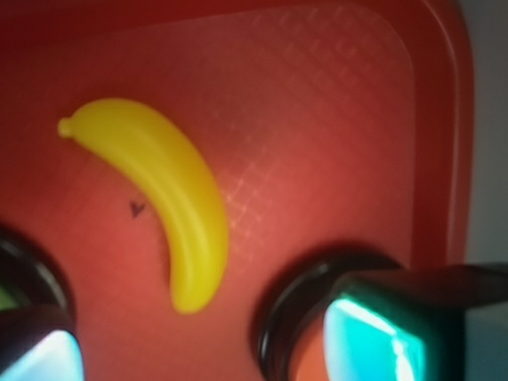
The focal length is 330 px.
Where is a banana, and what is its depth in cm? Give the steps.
Pixel: (123, 132)
Opposite edges: (100, 100), (220, 281)
Apparent size = √((220 - 100)² + (281 - 100)²) = 217 px
True size ≈ 7.5 cm
Depth = focal length · true size / apparent size = 330 · 7.5 / 217 = 11.4 cm
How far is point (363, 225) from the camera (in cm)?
15.1
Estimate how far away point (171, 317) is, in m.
0.147
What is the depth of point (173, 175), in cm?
10.7
